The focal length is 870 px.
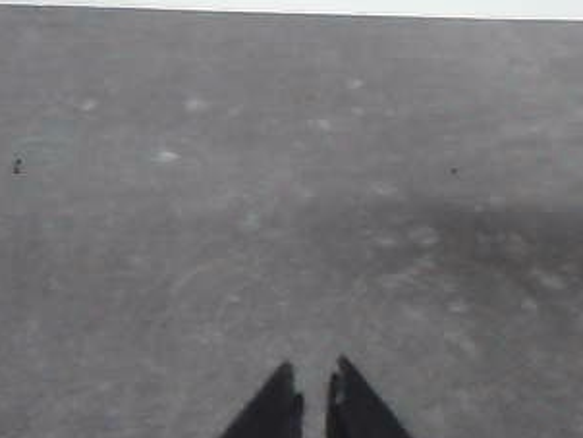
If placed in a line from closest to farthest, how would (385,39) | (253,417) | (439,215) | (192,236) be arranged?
(253,417) < (192,236) < (439,215) < (385,39)

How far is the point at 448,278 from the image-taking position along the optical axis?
1.307 feet

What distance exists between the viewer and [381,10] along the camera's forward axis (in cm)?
73.5

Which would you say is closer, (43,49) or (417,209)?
(417,209)

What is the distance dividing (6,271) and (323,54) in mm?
333

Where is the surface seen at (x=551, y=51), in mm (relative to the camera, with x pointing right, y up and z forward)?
(207, 134, 689)

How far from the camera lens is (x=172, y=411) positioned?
31.5cm

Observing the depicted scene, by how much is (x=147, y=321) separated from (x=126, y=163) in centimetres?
14.3

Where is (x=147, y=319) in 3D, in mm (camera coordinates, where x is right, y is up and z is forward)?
(-58, -41, 360)

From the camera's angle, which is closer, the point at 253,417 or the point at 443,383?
the point at 253,417

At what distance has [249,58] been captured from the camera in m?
0.633

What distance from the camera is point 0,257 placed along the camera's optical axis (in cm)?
39.3

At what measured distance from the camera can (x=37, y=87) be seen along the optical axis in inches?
22.11

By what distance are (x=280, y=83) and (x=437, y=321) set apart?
0.270m

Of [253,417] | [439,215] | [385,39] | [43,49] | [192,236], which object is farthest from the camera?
[385,39]

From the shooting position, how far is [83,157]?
1.577 feet

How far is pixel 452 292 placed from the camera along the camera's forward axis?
0.389 metres

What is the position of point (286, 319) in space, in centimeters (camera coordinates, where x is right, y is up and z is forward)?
(-0.2, -4.2, 36.5)

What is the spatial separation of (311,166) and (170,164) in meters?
0.078

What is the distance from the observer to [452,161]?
19.93 inches

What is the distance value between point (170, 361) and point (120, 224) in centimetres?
10.5

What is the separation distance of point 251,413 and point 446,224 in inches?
13.45

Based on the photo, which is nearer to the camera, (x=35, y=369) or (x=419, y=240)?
(x=35, y=369)
